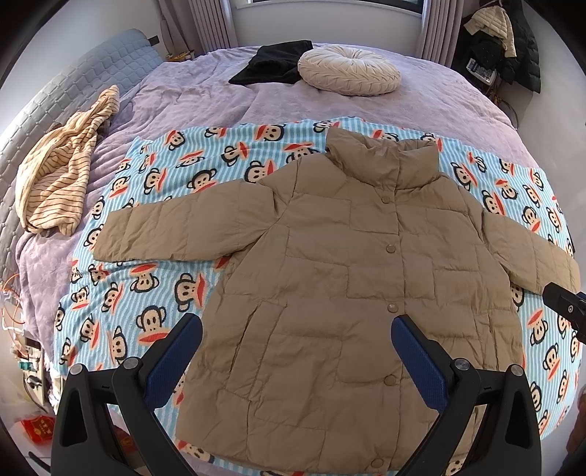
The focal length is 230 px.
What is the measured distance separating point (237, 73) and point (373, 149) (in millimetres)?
759

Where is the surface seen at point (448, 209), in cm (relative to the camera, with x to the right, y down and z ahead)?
(30.0, -8.0, 36.4)

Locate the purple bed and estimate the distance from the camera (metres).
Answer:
(421, 106), 0.550 metres

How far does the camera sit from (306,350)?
0.909 ft

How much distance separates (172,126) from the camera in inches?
25.06

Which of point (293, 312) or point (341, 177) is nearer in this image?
point (293, 312)

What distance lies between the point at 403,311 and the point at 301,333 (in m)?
0.151

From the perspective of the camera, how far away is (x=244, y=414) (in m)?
0.243

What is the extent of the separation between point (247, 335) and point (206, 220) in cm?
22.3

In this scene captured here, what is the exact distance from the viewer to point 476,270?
304 mm

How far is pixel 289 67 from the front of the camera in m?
0.667

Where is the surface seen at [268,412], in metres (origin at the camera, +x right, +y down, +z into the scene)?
(-0.035, 0.216, 0.244)

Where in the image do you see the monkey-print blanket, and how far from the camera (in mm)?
(154, 286), 378 mm

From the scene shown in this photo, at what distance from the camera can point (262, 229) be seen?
381 mm

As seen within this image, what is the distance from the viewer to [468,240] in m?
0.331

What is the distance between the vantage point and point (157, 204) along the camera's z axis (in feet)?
1.467

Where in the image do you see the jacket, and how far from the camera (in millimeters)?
(348, 278), 330 millimeters

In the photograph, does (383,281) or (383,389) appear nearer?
(383,389)

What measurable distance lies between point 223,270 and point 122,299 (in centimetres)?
24.9

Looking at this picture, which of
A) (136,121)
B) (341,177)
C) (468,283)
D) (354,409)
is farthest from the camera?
(136,121)
